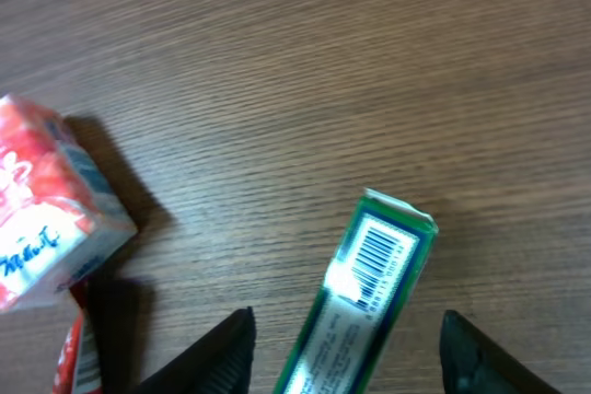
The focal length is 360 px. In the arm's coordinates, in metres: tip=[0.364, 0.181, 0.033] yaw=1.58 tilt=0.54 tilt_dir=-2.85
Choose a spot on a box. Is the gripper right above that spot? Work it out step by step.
Box: at (67, 224)
Where the gripper would land: (350, 318)
Error right in the image ≈ -0.111 m
Error up in the image ≈ 0.027 m
Image right, in the arm's axes = (cos(yaw), sin(yaw)) = (cos(1.58), sin(1.58)) = (-0.009, 1.000)
Image up, in the arm's axes = (-sin(yaw), cos(yaw)) = (-1.000, -0.009)
Move = error right × image right + error up × image up = -0.111 × (-0.009, 1.000) + 0.027 × (-1.000, -0.009) = (-0.026, -0.111) m
Goal = tip + move = (0.364, 0.181) + (-0.026, -0.111) = (0.338, 0.070) m
Distance to move = √((-0.026)² + (-0.111)²) = 0.114 m
Lined up (within 0.02 m)? 0.114 ≥ 0.02, so no
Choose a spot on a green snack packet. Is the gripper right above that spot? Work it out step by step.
Green snack packet: at (378, 262)
Where the gripper would land: (350, 318)
Error right in the image ≈ 0.008 m
Error up in the image ≈ 0.017 m
Image right, in the arm's axes = (cos(yaw), sin(yaw)) = (cos(1.58), sin(1.58)) = (-0.009, 1.000)
Image up, in the arm's axes = (-sin(yaw), cos(yaw)) = (-1.000, -0.009)
Move = error right × image right + error up × image up = 0.008 × (-0.009, 1.000) + 0.017 × (-1.000, -0.009) = (-0.017, 0.008) m
Goal = tip + move = (0.364, 0.181) + (-0.017, 0.008) = (0.347, 0.189) m
Distance to move = √((-0.017)² + 0.008²) = 0.019 m
Lined up (within 0.02 m)? 0.019 < 0.02, so yes
